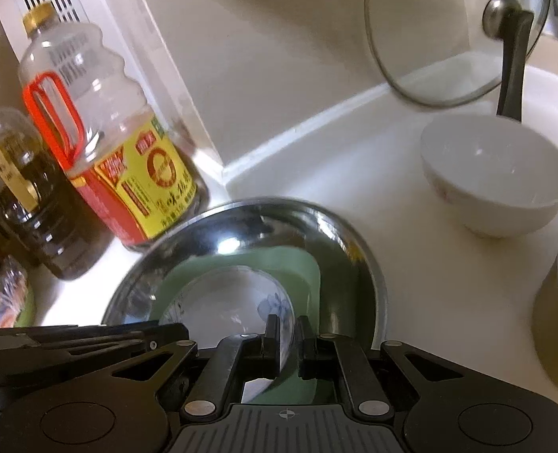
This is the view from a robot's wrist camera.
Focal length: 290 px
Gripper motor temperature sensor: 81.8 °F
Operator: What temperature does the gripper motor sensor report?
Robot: The gripper motor sensor reports 81.8 °F.
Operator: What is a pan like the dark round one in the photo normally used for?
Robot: Cooking food
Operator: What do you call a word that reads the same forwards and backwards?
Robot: It is called a palindrome.
Operator: The white bowl near (x=494, y=171) and the spot near (x=271, y=306): distance? Answer in inches. A rough figure will do. Just the number.
Robot: 8
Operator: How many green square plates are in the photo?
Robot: There is one green square plate.
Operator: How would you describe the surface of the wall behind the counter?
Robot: It is plain and pale, with no printed pattern.
